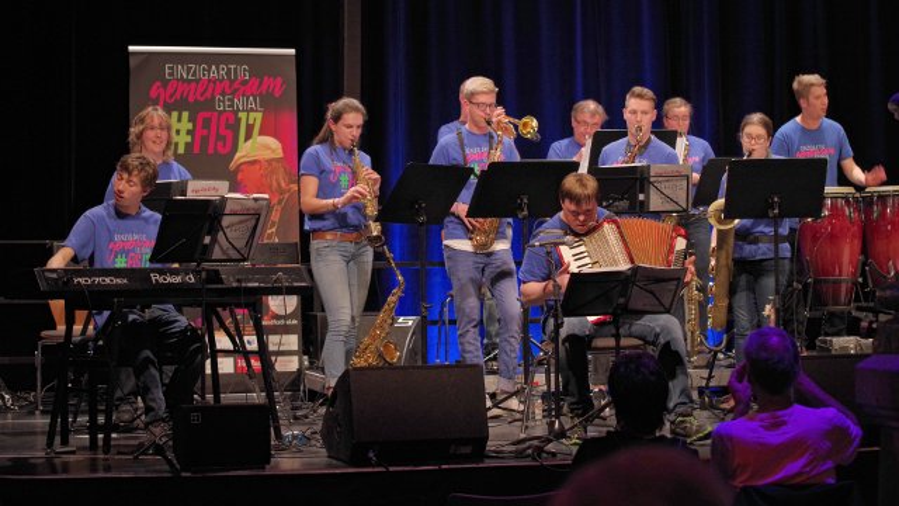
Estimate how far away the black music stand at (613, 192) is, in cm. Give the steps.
Edge pixels: (588, 173), (643, 173)
Physical span across the line of sight ≈ 32.6 cm
Span in pixels = 643 − 588 = 55 px
Focal length ≈ 2290 px
Distance = focal length × physical span ÷ span in pixels = 2290 × 32.6 ÷ 55 = 1357.3 cm
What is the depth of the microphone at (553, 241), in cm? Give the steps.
Edge pixels: (529, 242), (579, 240)
Physical span across the line of sight ≈ 27.2 cm
Span in pixels = √((579 − 529)² + (242 − 240)²) = 50 px
Distance = focal length × physical span ÷ span in pixels = 2290 × 27.2 ÷ 50 = 1245.8 cm
